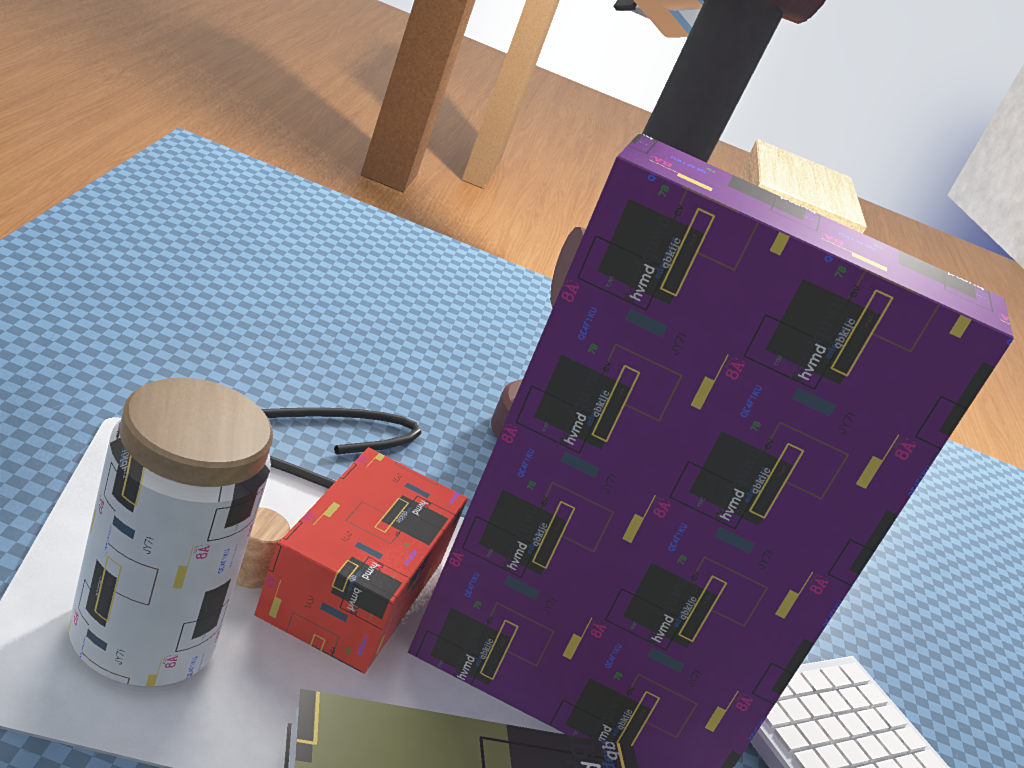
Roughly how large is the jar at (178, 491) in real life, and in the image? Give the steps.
Actual size ≈ 16.0 cm
Endpoints: (122, 681), (211, 382)
Apparent size = √((211 - 122)² + (681 - 382)²) = 312 px
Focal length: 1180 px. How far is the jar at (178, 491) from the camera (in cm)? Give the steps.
Depth = focal length × actual size / apparent size = 1180 × 16.0 / 312 = 60.5 cm
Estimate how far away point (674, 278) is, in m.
0.557
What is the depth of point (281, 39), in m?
4.112
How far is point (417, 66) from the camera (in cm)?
316.5
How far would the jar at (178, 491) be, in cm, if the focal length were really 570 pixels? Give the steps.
Depth = focal length × actual size / apparent size = 570 × 16.0 / 312 = 29.2 cm
